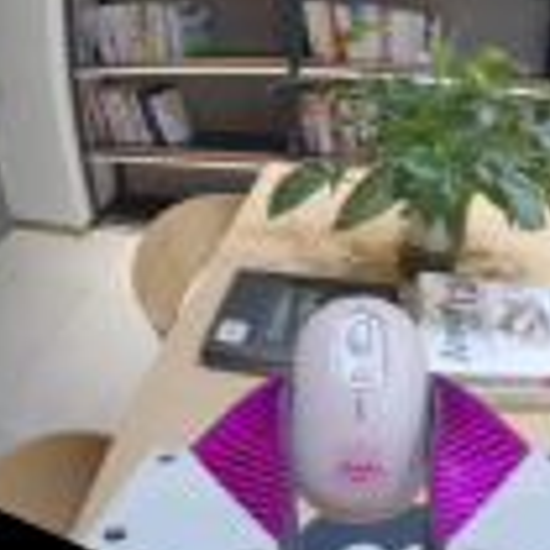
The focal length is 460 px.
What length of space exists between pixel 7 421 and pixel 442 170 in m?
1.612

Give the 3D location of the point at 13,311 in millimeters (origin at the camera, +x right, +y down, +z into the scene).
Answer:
(-1220, 215, 1858)

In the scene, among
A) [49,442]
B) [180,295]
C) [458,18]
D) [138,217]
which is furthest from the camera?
[138,217]

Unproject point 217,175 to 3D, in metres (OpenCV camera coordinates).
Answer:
(-0.318, -0.523, 2.416)

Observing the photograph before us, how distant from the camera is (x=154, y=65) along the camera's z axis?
1.822 metres

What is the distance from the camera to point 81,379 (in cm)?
156.3

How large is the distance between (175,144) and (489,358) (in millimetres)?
1948

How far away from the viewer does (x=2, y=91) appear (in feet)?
6.418

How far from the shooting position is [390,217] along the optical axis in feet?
2.880

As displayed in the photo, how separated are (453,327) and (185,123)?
1944 millimetres

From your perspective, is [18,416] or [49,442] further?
[18,416]

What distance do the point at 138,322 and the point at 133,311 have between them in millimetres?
76

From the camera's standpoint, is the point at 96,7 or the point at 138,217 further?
the point at 138,217

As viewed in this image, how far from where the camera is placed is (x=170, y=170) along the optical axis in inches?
97.66

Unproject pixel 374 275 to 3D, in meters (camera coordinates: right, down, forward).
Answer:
(0.160, 0.002, 0.733)

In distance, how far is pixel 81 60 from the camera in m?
1.984

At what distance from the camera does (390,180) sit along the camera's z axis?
55.5 centimetres

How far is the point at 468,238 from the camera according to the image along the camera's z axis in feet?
2.651

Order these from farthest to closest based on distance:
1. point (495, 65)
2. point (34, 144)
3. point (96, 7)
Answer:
point (34, 144) → point (96, 7) → point (495, 65)

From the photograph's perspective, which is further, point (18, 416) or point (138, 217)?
point (138, 217)

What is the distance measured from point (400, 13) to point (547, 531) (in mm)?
1896

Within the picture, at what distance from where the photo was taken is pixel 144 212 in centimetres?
247.0

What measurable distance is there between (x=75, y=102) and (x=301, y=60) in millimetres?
1135
